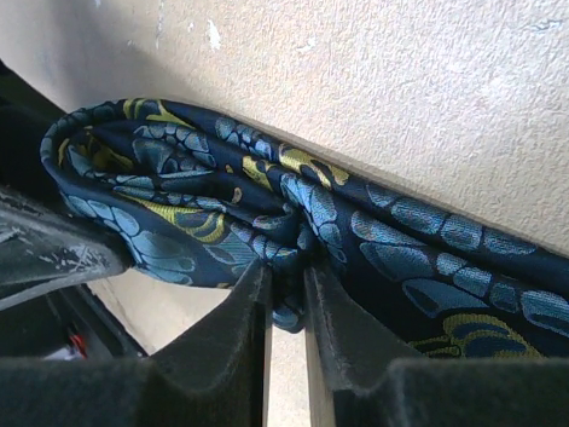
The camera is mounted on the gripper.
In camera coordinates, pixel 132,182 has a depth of 15.8 cm.
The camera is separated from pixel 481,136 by 9.7 cm.
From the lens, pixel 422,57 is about 10.0 cm away.
